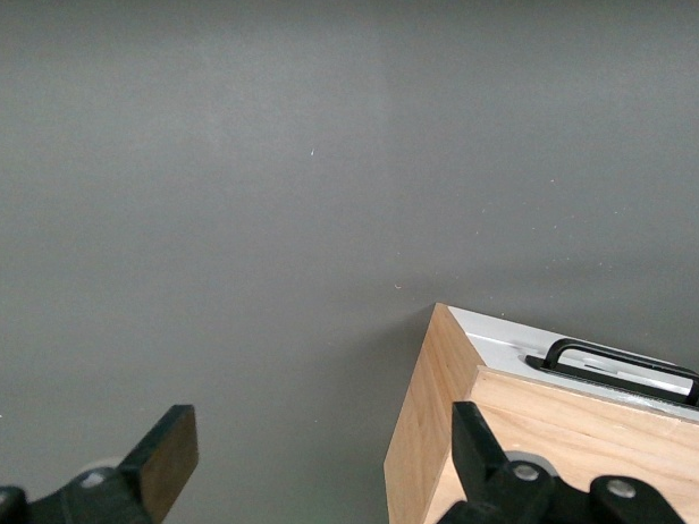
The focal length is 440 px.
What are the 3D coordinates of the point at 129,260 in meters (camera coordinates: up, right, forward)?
(0.002, -0.292, 0.586)

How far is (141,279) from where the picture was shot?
1.939 ft

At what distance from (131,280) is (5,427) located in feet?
0.996

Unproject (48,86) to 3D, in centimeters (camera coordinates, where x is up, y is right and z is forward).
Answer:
(21.6, -37.2, 54.3)

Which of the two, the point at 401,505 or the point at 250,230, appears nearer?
the point at 401,505

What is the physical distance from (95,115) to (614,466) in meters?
0.691

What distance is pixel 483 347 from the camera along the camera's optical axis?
441 millimetres

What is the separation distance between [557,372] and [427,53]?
39.0 centimetres

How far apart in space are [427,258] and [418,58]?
9.70 inches

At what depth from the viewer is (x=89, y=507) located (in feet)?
0.308

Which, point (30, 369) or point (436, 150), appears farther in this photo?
point (30, 369)

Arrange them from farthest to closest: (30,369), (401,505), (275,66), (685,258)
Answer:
(30,369), (685,258), (275,66), (401,505)

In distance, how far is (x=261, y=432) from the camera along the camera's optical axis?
0.635 meters

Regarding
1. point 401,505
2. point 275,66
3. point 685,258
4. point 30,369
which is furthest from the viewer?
point 30,369

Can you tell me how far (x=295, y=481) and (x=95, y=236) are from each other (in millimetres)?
447

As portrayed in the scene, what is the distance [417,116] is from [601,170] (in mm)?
245

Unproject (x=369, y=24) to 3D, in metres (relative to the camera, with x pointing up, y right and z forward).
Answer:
(0.284, 0.024, 0.524)

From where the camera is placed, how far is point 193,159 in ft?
1.832

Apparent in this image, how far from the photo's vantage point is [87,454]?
25.45 inches

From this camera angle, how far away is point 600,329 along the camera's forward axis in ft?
1.953

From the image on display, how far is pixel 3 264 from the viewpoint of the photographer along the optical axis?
589 millimetres

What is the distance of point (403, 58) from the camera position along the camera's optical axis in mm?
530

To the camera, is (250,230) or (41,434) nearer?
(250,230)
